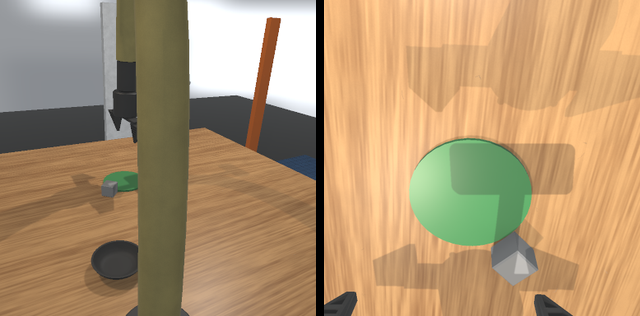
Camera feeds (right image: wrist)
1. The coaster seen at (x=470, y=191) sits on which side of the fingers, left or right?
Right
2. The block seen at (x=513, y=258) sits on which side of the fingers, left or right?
Right
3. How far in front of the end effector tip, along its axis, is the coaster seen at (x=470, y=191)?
10.6 cm
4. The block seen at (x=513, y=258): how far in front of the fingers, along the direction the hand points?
8.3 cm
